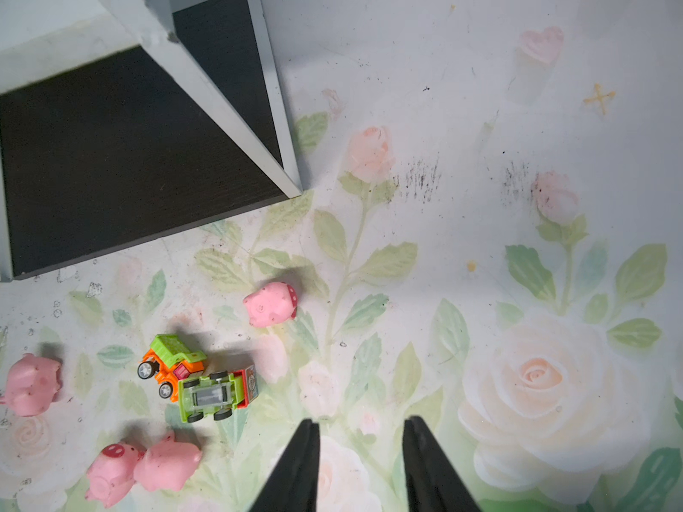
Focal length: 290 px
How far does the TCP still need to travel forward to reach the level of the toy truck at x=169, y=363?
112 mm
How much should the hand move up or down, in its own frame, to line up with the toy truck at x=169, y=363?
down: 84 mm
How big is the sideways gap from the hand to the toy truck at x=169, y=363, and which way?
left: 151 mm
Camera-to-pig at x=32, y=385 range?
245 mm
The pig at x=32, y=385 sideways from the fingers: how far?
left: 275 mm
